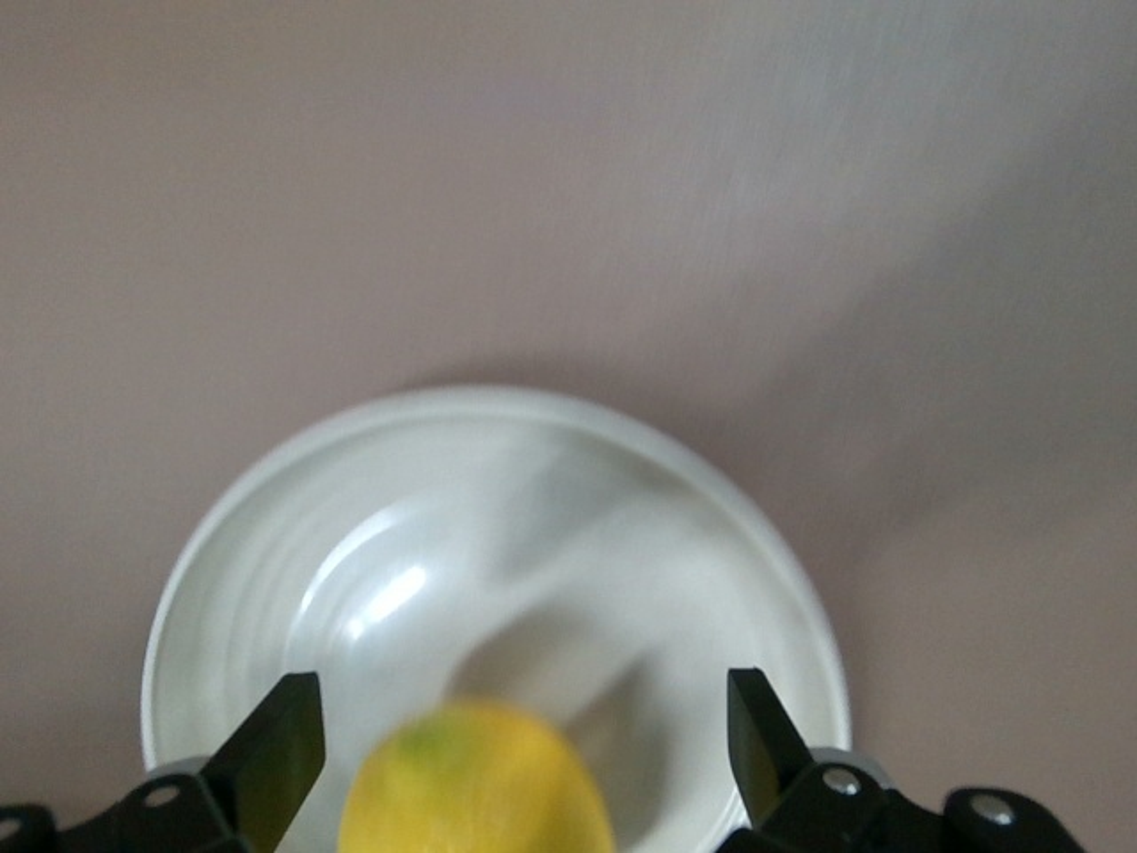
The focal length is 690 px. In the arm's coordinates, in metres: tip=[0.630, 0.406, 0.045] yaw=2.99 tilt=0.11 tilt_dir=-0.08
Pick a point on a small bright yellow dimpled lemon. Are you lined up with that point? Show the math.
Small bright yellow dimpled lemon: pixel (478, 777)
Where the gripper would land: (548, 618)
Offset right in the picture ≈ -0.014 m
Offset up in the picture ≈ -0.028 m
Picture right, in the arm's axes = (cos(yaw), sin(yaw)) = (cos(2.99), sin(2.99)) = (-0.989, 0.151)
Picture up, in the arm's axes = (-sin(yaw), cos(yaw)) = (-0.151, -0.989)
Move = offset right * picture right + offset up * picture up = -0.014 * (-0.989, 0.151) + (-0.028) * (-0.151, -0.989) = (0.018, 0.026) m
New position = tip + move = (0.630, 0.406) + (0.018, 0.026) = (0.648, 0.432) m
Length of the move = sqrt(0.018^2 + 0.026^2) = 0.032 m
Lined up (within 0.02 m)? 0.032 >= 0.02, so no
